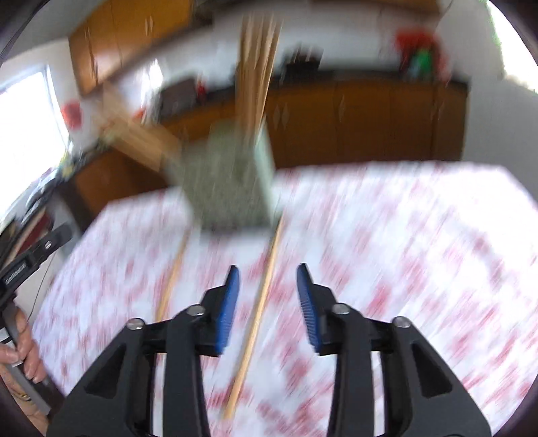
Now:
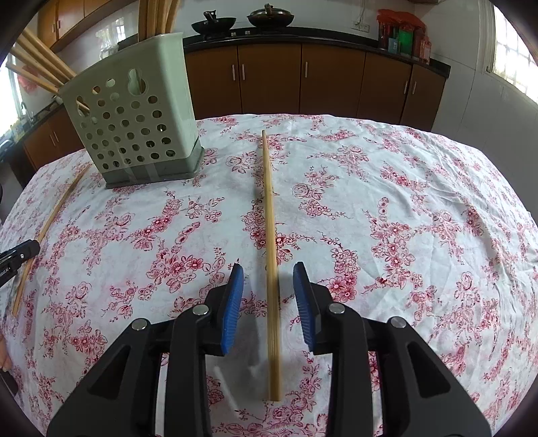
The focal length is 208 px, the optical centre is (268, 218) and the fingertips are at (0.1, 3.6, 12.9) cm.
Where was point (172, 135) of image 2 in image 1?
[259, 201]
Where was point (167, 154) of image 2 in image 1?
[253, 213]
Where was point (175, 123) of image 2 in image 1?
[263, 193]
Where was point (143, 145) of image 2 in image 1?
[234, 206]
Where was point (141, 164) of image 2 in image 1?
[232, 219]
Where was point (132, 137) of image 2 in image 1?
[226, 201]
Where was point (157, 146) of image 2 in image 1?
[246, 207]
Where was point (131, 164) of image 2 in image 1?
[223, 218]
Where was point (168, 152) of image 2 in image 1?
[255, 211]
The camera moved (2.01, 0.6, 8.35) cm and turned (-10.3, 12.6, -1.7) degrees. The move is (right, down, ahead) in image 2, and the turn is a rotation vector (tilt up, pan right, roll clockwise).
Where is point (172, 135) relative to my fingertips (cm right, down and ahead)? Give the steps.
Match in image 1: (259, 201)
Lens distortion: too large to triangulate
Estimated depth ≈ 16.0 cm
Right of the camera ≈ -8.5 cm
Down from the camera ≈ -7.4 cm
Offset = (right, down, depth) - fingertips = (-8.5, -7.4, 16.0) - (0.1, 3.6, 12.9) = (-8.6, -11.0, 3.1) cm
If I closed now, would that point be between the fingertips? no
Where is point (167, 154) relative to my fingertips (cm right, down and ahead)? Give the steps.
Match in image 1: (253, 213)
Lens distortion: too large to triangulate
Estimated depth ≈ 17.5 cm
Right of the camera ≈ -9.7 cm
Down from the camera ≈ -6.1 cm
Offset = (right, down, depth) - fingertips = (-9.7, -6.1, 17.5) - (0.1, 3.6, 12.9) = (-9.8, -9.7, 4.6) cm
If I closed now, would that point be between the fingertips? no
